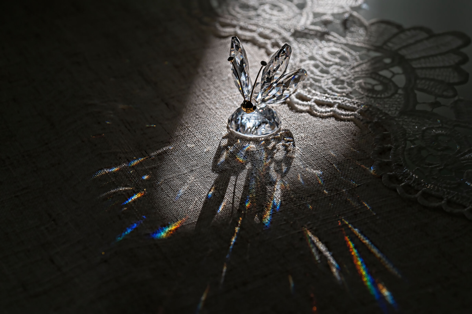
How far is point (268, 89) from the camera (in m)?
0.66
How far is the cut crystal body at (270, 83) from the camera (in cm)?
67.2
